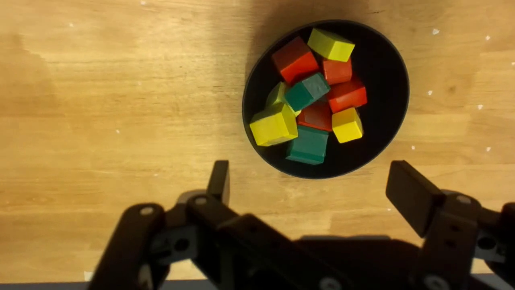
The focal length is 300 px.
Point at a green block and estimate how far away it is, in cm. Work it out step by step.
Pixel: (307, 90)
Edge pixels: (287, 103), (325, 80)
Span in pixels = √((325 - 287)² + (103 - 80)²) = 44 px
Physical span ≈ 4.6 cm
Depth = focal length · physical span / span in pixels = 300 · 4.6 / 44 = 31.4 cm
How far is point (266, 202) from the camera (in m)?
0.439
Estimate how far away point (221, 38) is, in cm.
33.2
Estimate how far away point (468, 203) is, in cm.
11.4
